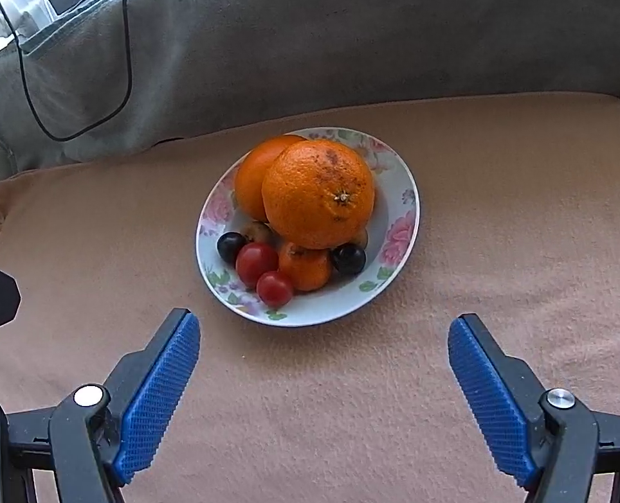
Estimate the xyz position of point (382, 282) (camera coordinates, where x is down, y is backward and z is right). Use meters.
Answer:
(0.021, -0.258, 0.047)

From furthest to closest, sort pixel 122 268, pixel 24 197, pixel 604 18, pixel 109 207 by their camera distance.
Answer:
pixel 24 197, pixel 109 207, pixel 122 268, pixel 604 18

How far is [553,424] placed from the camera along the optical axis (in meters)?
0.066

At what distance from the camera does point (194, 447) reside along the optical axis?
0.261 meters

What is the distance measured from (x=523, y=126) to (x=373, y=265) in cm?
19.5

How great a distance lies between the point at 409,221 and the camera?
0.905ft

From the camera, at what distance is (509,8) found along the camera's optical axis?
0.792ft

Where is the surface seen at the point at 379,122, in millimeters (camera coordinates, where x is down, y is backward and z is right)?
(-121, -355, 66)

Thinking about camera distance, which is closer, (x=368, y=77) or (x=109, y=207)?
(x=368, y=77)

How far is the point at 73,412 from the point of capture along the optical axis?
6.8 cm

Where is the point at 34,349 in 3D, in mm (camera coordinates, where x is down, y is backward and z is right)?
(115, -349, -299)

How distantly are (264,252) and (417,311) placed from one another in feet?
0.386

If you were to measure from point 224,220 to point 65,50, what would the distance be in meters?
0.237

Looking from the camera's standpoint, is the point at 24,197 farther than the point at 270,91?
Yes

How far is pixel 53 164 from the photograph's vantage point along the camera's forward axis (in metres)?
0.473

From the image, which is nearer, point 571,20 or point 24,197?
point 571,20

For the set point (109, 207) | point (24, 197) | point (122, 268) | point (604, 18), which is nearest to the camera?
point (604, 18)

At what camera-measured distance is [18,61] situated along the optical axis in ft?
1.067

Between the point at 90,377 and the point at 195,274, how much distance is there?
0.477 ft

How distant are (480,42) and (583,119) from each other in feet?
0.424

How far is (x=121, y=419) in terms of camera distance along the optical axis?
70mm

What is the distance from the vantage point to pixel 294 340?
0.288 m

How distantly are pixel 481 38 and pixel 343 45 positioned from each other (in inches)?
4.68
